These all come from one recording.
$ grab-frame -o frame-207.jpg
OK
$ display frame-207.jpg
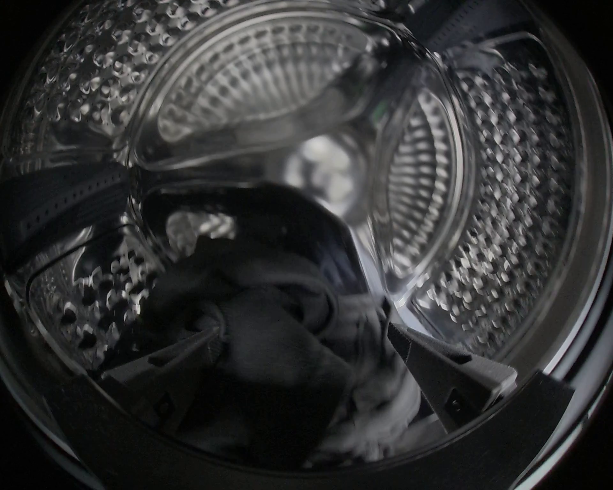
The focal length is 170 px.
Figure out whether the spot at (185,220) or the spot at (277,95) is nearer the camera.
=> That's the spot at (277,95).
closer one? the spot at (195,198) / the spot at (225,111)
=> The closer one is the spot at (225,111).
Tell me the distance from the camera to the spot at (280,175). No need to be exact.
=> Its depth is about 155 mm.
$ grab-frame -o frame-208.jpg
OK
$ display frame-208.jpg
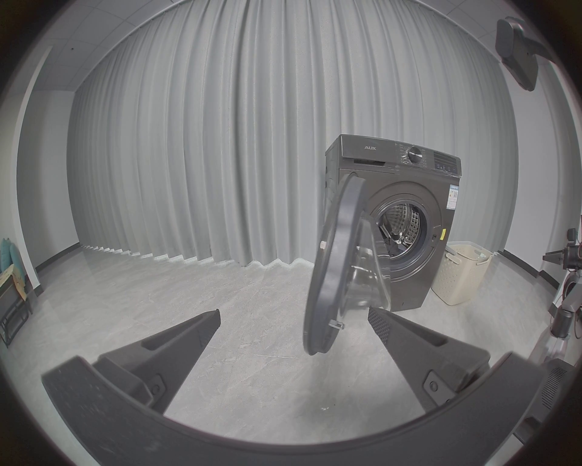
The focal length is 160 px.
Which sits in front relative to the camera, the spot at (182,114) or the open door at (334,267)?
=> The open door at (334,267) is closest.
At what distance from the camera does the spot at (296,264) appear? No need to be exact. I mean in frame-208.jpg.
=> The camera is 1253 mm from the spot at (296,264).
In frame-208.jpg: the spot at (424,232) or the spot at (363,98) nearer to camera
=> The spot at (424,232) is closer to the camera.
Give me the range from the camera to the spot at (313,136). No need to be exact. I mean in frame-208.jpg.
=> Roughly 918 mm from the viewpoint.
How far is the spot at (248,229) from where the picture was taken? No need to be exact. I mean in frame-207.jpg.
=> I'd say 193 mm.
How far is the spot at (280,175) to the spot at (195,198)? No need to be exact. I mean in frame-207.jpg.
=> Straight line: 107 mm.
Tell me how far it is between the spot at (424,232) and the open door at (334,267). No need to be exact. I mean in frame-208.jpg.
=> Somewhere around 656 mm.
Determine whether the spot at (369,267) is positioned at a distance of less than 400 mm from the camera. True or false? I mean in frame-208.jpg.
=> True.
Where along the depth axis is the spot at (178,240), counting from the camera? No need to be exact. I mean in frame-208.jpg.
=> Estimated at 1210 mm.
